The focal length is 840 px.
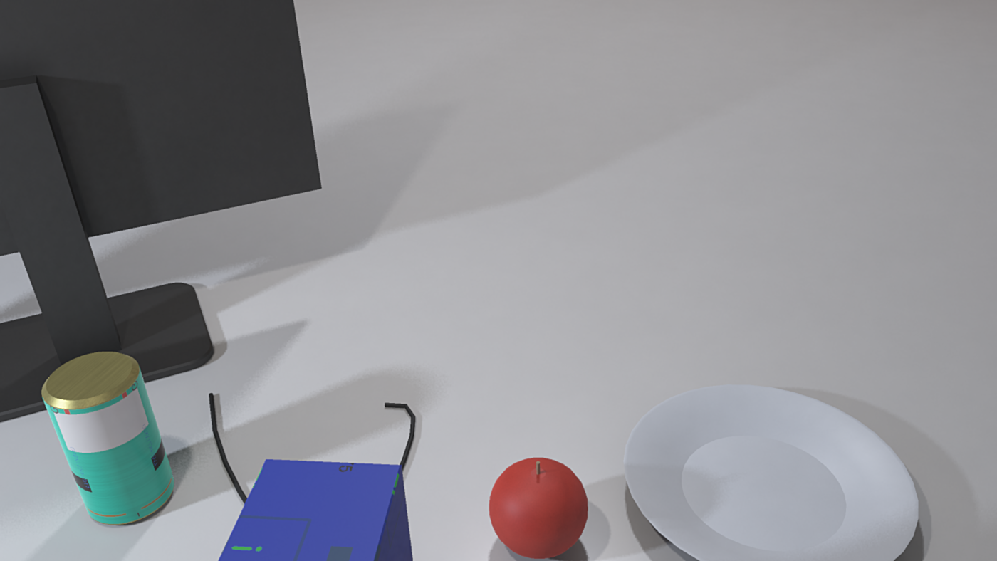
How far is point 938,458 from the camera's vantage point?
0.679 metres

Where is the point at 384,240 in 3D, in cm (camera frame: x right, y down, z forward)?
(-14.0, -4.9, 103.1)

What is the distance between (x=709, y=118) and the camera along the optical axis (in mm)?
1362

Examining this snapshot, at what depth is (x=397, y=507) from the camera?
0.409 m

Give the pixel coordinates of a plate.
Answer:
(768, 478)

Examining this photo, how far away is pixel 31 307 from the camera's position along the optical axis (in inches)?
36.28

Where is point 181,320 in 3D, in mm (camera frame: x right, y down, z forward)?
(-330, 41, 872)

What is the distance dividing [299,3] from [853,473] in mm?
1913

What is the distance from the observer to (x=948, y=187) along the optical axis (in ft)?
3.655

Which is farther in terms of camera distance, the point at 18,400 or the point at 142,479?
the point at 18,400

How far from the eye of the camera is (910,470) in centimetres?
66.9

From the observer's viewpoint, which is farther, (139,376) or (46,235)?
(46,235)

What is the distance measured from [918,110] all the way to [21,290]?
132.7 centimetres

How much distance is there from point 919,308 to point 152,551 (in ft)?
2.478

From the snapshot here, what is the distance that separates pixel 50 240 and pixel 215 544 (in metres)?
0.327

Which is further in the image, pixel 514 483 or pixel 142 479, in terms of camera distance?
pixel 142 479

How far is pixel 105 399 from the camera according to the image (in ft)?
1.924

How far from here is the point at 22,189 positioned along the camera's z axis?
0.722 meters
